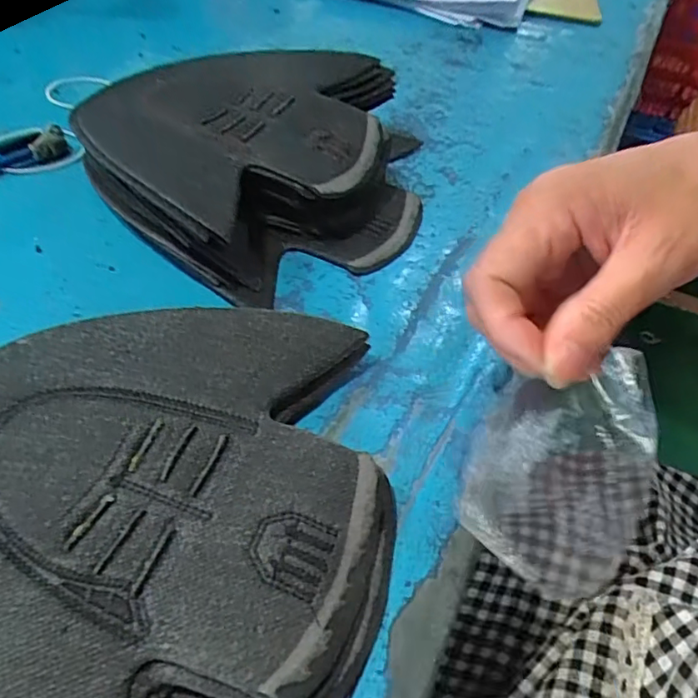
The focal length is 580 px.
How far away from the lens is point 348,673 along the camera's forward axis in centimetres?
17.8

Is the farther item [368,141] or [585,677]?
[368,141]

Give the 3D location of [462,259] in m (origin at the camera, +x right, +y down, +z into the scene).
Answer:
(0.064, -0.050, 0.323)

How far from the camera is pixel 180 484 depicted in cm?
20.3

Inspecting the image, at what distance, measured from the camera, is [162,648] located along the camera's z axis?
167 millimetres

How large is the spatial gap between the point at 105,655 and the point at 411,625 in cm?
9.5

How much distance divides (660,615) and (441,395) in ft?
0.476

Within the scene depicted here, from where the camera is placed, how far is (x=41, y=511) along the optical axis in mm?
191

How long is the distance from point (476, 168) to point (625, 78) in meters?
0.222

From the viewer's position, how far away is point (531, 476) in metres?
0.357

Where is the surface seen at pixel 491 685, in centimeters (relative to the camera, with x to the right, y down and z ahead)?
(7.5, 17.6, 30.2)

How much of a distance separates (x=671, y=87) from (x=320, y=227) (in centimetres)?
117.1

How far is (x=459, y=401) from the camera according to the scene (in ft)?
0.849

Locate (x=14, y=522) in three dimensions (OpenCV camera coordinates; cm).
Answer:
(-10.9, 5.7, 18.8)

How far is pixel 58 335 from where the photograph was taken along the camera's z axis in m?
0.241

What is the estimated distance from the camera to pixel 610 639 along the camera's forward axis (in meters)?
0.263

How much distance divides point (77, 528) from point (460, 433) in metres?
0.150

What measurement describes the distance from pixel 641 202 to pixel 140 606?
214mm

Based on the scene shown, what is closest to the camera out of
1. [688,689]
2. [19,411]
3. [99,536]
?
[99,536]

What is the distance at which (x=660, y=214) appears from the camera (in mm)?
204

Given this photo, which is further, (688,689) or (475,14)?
(475,14)

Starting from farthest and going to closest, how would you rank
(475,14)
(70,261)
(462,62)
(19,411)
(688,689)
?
(475,14) → (462,62) → (70,261) → (688,689) → (19,411)
